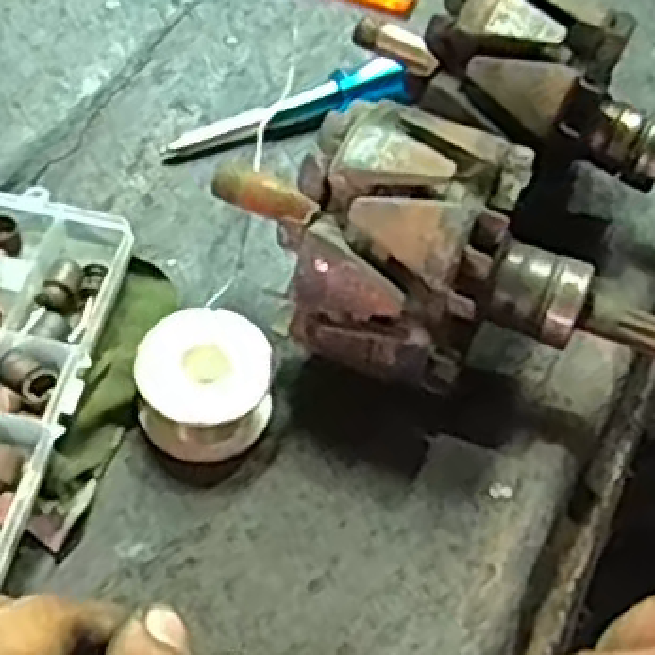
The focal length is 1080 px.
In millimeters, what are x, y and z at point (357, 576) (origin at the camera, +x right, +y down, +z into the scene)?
(10, 91, 411)

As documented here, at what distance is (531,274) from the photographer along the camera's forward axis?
0.417 meters

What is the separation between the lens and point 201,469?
0.431 meters

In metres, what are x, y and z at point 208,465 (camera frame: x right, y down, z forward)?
(-0.047, 0.054, 0.432)

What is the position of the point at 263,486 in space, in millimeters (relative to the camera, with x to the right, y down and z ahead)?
(-26, 61, 429)

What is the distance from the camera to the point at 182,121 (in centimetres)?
53.0

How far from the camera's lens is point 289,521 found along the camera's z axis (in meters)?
0.421

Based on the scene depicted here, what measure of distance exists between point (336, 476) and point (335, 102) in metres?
0.201

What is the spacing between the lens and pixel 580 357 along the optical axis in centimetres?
47.1

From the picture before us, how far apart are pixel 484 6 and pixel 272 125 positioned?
5.20 inches

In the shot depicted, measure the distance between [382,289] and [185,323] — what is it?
0.087 meters

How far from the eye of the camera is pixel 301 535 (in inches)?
16.47

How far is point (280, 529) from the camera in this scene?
0.419 metres

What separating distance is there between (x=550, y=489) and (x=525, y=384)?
49mm

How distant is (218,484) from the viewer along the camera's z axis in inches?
16.90

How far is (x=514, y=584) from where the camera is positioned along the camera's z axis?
412 mm

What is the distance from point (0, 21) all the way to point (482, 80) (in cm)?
27.4
